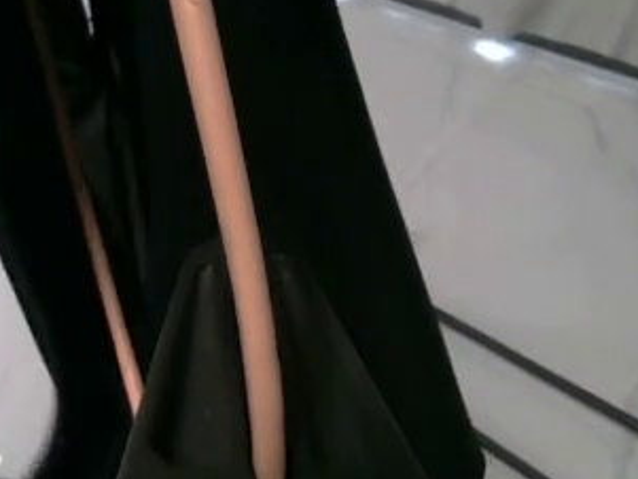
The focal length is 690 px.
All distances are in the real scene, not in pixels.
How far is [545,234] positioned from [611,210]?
128 millimetres

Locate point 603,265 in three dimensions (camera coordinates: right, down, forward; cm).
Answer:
(48.3, 4.9, 131.4)

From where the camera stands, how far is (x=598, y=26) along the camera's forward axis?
61.99 inches

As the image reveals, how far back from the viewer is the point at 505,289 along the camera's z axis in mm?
1298

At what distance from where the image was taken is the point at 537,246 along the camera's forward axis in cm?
134.9

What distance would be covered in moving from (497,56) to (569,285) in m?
0.616

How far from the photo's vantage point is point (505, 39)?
1675 millimetres

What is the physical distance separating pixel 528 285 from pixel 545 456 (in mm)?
314

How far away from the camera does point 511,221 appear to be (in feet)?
4.555

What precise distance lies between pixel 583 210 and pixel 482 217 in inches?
6.96

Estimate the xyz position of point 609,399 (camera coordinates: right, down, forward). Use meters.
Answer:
(0.441, 0.251, 1.161)

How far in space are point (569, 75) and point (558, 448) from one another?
33.35 inches

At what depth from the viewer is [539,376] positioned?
118.2 cm

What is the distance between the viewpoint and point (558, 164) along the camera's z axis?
146.4cm

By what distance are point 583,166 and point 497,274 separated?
1.012 ft

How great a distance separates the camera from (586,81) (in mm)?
1591

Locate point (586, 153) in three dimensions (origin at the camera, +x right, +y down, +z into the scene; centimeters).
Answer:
(50.7, -16.5, 147.4)

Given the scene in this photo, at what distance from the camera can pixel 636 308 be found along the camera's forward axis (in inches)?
49.58
